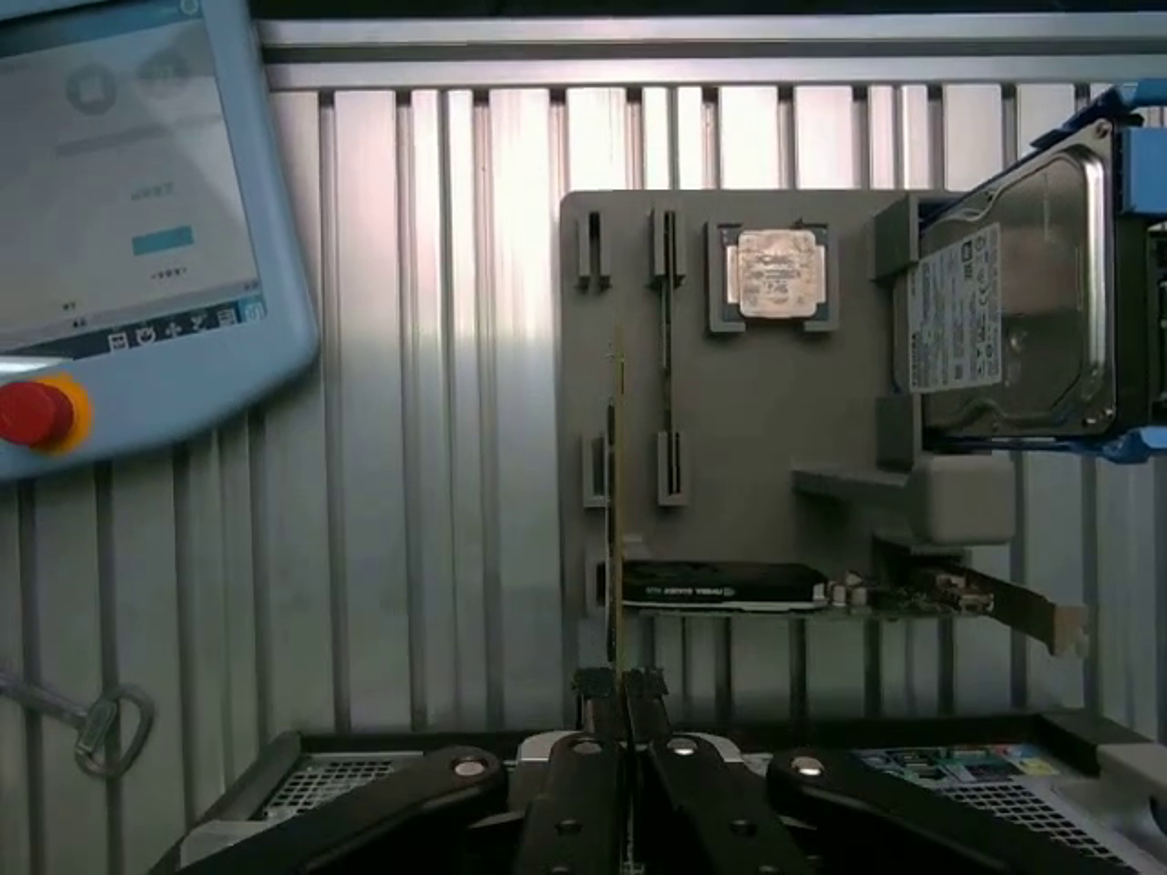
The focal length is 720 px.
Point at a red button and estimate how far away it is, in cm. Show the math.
Location: (33, 409)
Endpoints: (37, 383), (37, 445)
Apparent size = 445 - 383 = 62 px
Physical size ~ 2.7 cm
Distance from the camera = focal length * physical size / apparent size = 720 * 2.7 / 62 = 31.4 cm
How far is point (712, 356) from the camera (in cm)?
36.4
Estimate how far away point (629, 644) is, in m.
0.373
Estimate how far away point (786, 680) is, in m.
0.374
